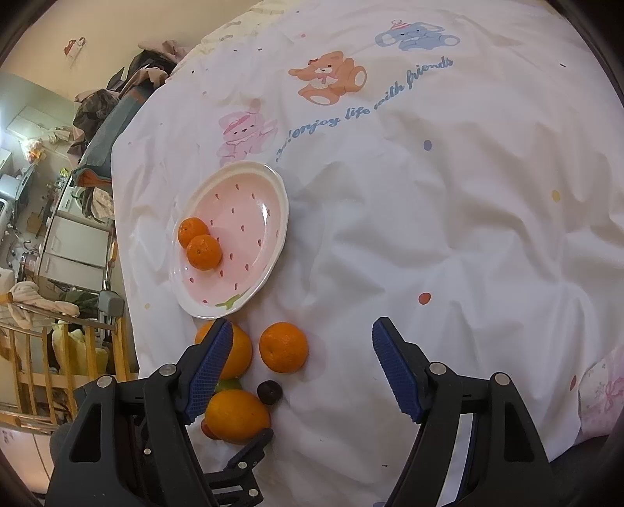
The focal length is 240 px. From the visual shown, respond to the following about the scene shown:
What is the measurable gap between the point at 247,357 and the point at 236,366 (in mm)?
16

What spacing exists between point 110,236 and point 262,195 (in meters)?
2.755

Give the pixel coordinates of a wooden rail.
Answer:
(35, 374)

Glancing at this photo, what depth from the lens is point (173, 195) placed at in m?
0.373

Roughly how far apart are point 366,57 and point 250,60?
314mm

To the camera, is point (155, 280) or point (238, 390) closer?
point (238, 390)

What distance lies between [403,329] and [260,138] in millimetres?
303

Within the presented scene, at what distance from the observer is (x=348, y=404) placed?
6.05 inches

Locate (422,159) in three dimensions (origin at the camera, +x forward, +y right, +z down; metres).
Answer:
(0.184, 0.108, -0.091)

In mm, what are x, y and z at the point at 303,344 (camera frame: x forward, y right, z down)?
(191, 1, 71)

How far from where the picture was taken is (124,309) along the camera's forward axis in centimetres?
149.6

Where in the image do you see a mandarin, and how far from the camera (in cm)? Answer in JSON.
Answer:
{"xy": [283, 346], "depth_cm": 18.6}

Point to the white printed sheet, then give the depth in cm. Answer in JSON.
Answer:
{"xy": [448, 218], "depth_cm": 16.6}

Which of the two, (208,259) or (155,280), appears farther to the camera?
(155,280)

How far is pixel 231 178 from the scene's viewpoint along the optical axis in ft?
0.982

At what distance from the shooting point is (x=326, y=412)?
162mm

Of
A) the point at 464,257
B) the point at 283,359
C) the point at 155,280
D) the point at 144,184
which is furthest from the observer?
the point at 144,184

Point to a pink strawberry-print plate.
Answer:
[272,249]

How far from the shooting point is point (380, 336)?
0.104 metres

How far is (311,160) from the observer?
9.33 inches

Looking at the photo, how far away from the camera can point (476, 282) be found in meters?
0.140
